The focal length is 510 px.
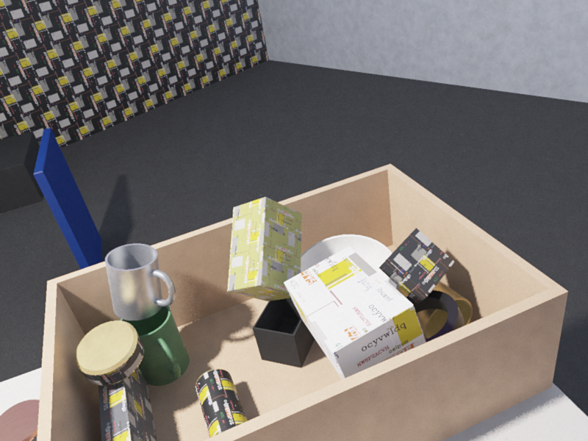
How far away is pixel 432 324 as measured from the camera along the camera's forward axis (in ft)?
2.588

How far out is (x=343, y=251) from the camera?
2.301 ft

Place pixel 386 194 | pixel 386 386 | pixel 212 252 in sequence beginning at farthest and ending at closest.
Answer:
pixel 386 194 → pixel 212 252 → pixel 386 386

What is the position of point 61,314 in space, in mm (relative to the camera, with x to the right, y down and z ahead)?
(-337, 137, 734)

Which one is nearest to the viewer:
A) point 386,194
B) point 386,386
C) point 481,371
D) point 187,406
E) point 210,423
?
point 386,386

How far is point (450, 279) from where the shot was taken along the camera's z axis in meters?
0.814

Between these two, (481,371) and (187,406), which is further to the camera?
(187,406)

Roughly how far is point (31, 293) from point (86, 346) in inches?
74.02

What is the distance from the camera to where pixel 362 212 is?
92.2cm

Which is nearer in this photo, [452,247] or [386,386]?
[386,386]

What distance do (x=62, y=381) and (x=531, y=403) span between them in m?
0.602

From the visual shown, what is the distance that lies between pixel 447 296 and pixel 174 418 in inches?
16.71

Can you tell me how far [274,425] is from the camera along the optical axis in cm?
50.7

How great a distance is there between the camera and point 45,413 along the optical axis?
0.561 meters

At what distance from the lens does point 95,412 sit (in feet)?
2.410

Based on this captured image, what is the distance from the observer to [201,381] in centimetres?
71.6

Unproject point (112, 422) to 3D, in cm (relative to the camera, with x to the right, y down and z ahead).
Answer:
(-22.8, 25.5, 63.8)

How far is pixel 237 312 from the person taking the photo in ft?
2.946

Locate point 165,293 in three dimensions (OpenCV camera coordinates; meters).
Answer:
(-0.216, 0.122, 0.848)

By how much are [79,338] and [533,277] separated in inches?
25.92

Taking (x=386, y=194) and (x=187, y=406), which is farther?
(x=386, y=194)

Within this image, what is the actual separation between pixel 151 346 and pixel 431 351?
0.410 m

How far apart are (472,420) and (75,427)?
49.5 centimetres
